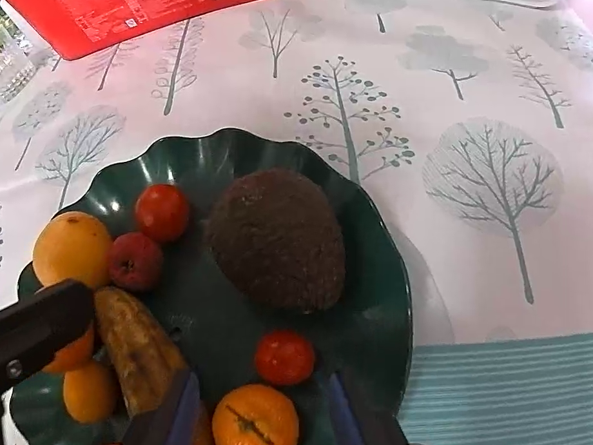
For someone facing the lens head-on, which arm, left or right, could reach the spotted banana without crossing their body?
right
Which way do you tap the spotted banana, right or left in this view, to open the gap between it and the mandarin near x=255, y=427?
left
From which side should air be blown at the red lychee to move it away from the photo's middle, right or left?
right
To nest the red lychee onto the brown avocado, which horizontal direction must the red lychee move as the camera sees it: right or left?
right
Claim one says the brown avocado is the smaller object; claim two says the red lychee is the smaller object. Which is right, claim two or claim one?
claim two
